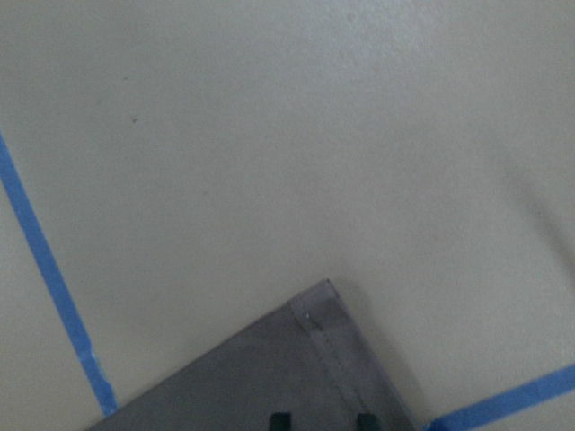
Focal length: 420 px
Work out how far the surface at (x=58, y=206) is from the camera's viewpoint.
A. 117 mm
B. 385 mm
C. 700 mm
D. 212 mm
D
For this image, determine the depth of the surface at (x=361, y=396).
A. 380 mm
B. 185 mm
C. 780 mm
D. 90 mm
B
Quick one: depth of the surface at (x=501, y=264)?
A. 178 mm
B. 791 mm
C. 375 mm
A
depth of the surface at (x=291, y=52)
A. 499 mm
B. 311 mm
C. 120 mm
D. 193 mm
D
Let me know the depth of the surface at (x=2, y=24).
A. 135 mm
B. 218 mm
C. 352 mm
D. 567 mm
B
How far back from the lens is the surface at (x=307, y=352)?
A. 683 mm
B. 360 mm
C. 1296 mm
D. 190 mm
D
